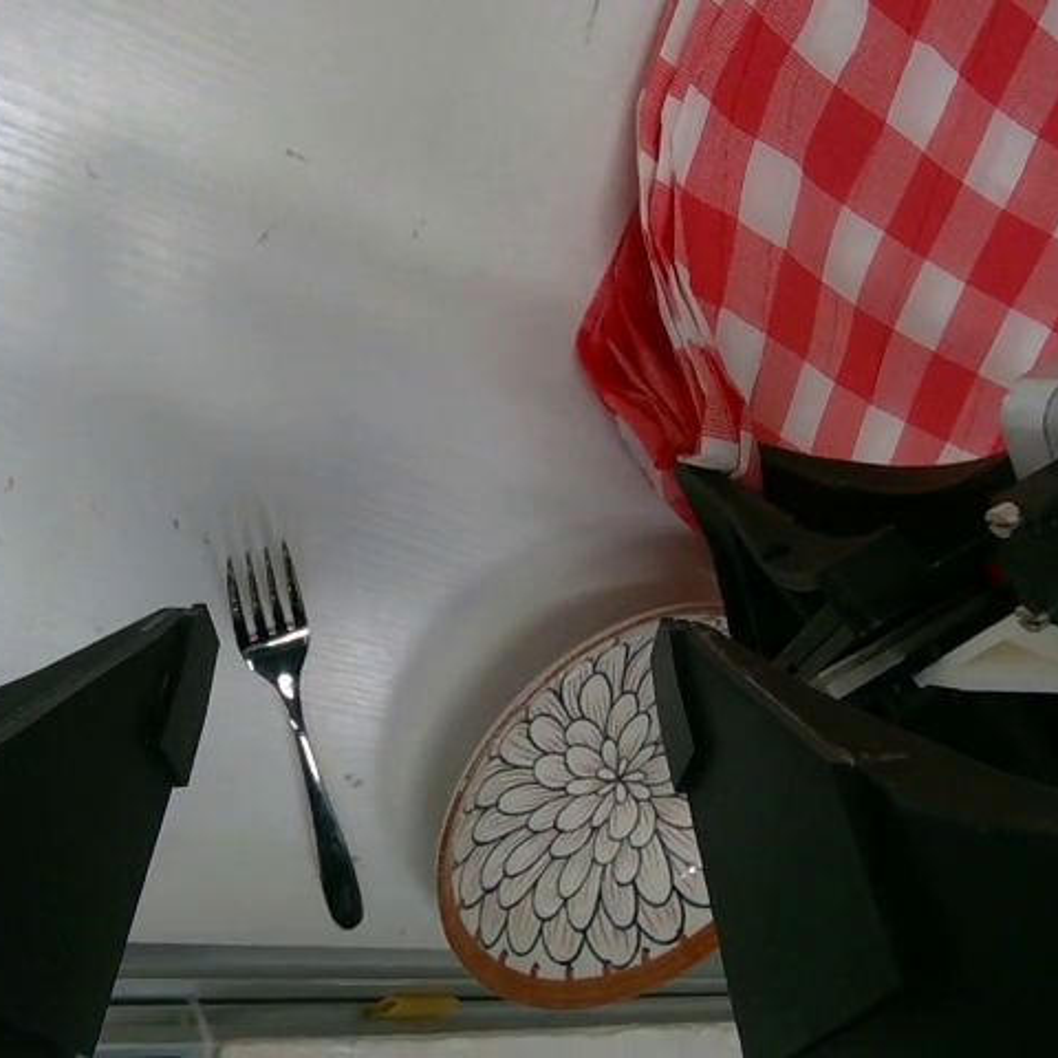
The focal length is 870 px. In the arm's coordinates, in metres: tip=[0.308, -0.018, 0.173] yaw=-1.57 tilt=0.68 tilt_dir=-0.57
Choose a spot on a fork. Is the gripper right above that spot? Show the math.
Fork: at (274, 644)
Spot straight below the gripper: (253, 445)
Gap right in the image ≈ 0.003 m
Gap up in the image ≈ -0.074 m
Image right, in the arm's axes = (cos(yaw), sin(yaw)) = (cos(-1.57), sin(-1.57)) = (0.001, -1.000)
Image up, in the arm's axes = (-sin(yaw), cos(yaw)) = (1.000, 0.001)
Move = gap right × image right + gap up × image up = 0.003 × (0.001, -1.000) + (-0.074) × (1.000, 0.001) = (-0.074, -0.003) m
New position = tip + move = (0.308, -0.018) + (-0.074, -0.003) = (0.234, -0.021) m
Distance to move = √((-0.074)² + (-0.003)²) = 0.074 m
Lined up (within 0.02 m)? 0.074 ≥ 0.02, so no
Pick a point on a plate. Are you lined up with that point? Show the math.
Plate: at (574, 887)
Spot straight below the gripper: (253, 445)
Gap right in the image ≈ 0.135 m
Gap up in the image ≈ -0.224 m
Image right, in the arm's axes = (cos(yaw), sin(yaw)) = (cos(-1.57), sin(-1.57)) = (0.001, -1.000)
Image up, in the arm's axes = (-sin(yaw), cos(yaw)) = (1.000, 0.001)
Move = gap right × image right + gap up × image up = 0.135 × (0.001, -1.000) + (-0.224) × (1.000, 0.001) = (-0.224, -0.135) m
New position = tip + move = (0.308, -0.018) + (-0.224, -0.135) = (0.084, -0.153) m
Distance to move = √((-0.224)² + (-0.135)²) = 0.262 m
Lined up (within 0.02 m)? 0.262 ≥ 0.02, so no
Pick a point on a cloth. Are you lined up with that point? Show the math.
Cloth: at (900, 192)
Spot straight below the gripper: (253, 445)
Gap right in the image ≈ 0.263 m
Gap up in the image ≈ 0.087 m
Image right, in the arm's axes = (cos(yaw), sin(yaw)) = (cos(-1.57), sin(-1.57)) = (0.001, -1.000)
Image up, in the arm's axes = (-sin(yaw), cos(yaw)) = (1.000, 0.001)
Move = gap right × image right + gap up × image up = 0.263 × (0.001, -1.000) + 0.087 × (1.000, 0.001) = (0.087, -0.263) m
New position = tip + move = (0.308, -0.018) + (0.087, -0.263) = (0.395, -0.281) m
Distance to move = √(0.087² + (-0.263)²) = 0.277 m
Lined up (within 0.02 m)? 0.277 ≥ 0.02, so no
